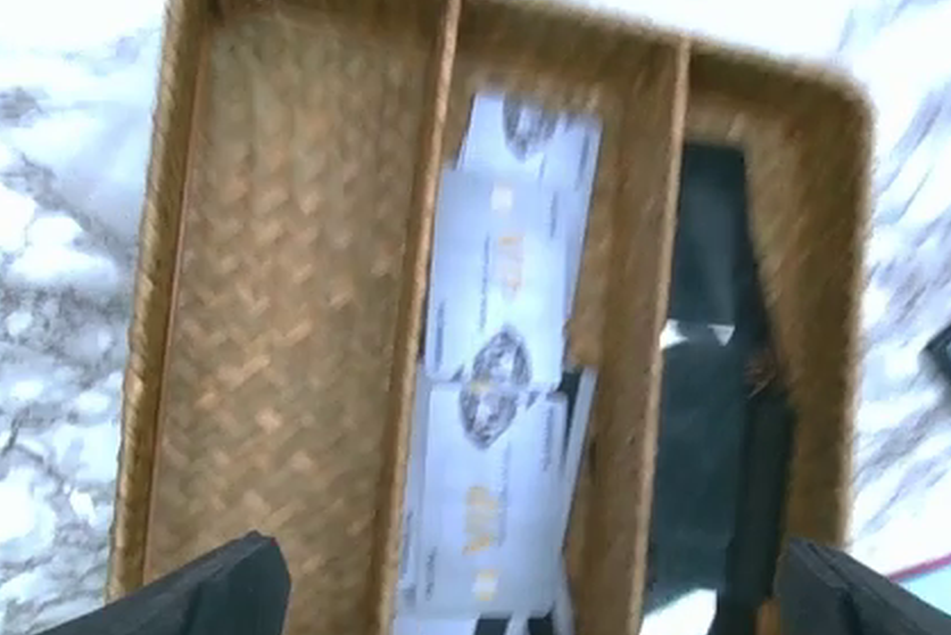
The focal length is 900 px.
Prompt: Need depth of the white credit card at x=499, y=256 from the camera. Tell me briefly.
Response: Along the camera's viewing axis, the white credit card at x=499, y=256 is 35.2 cm out.

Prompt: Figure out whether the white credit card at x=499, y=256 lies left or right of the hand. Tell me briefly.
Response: To center on the white credit card at x=499, y=256, the arm must translate left.

